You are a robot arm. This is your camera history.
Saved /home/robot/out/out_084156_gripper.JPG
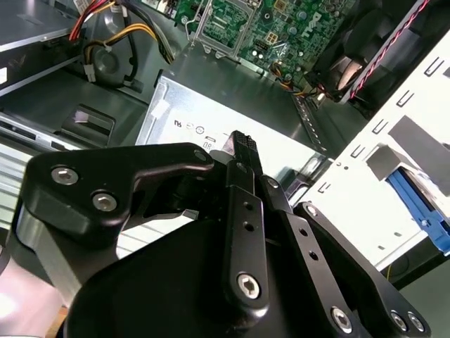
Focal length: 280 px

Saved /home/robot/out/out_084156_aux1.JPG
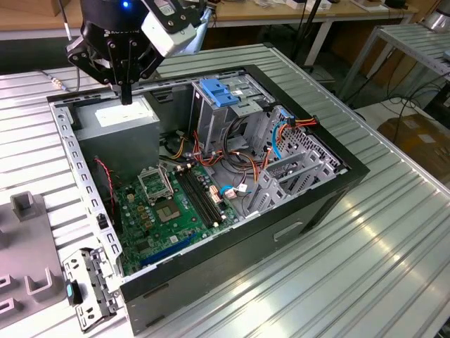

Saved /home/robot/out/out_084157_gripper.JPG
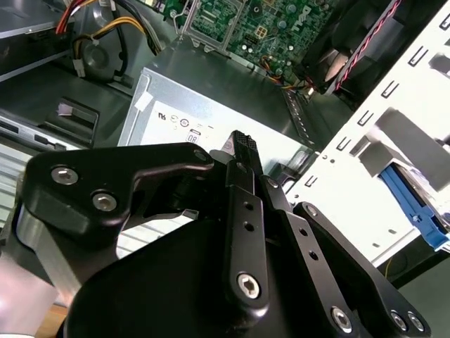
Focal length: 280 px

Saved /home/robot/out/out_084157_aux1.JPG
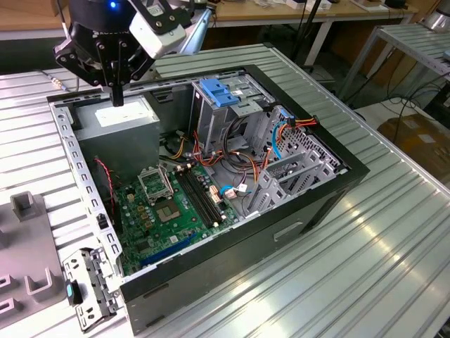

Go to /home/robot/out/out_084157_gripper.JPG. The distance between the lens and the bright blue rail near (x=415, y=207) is 29.7 cm.
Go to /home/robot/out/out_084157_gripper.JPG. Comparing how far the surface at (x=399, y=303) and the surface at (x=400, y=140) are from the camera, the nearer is the surface at (x=399, y=303).
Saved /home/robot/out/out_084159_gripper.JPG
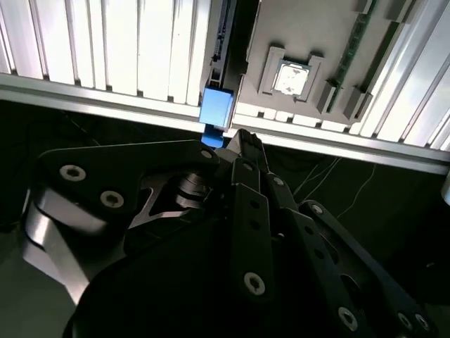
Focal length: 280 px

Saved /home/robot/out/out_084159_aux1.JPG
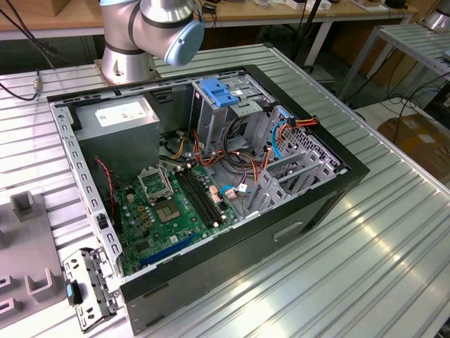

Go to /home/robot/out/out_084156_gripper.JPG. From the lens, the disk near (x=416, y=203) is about 31.3 cm away.
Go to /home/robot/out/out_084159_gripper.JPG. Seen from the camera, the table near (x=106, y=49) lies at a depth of 33.0 cm.
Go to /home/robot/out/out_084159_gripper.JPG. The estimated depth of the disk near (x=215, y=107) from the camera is 19.8 cm.
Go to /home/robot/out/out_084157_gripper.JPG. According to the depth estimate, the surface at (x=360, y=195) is 43.8 cm from the camera.
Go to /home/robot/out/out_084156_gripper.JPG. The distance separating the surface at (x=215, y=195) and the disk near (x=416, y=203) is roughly 29.9 cm.
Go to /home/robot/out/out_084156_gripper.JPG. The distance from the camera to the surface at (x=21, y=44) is 21.5 cm.
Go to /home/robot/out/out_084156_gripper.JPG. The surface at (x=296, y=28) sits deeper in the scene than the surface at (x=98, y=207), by 22.3 cm.
